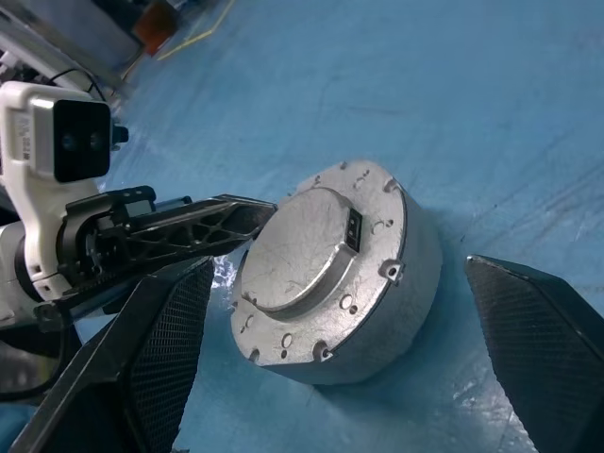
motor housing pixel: (407, 302)
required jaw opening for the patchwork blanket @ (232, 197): not visible
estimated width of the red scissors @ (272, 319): no red scissors in view
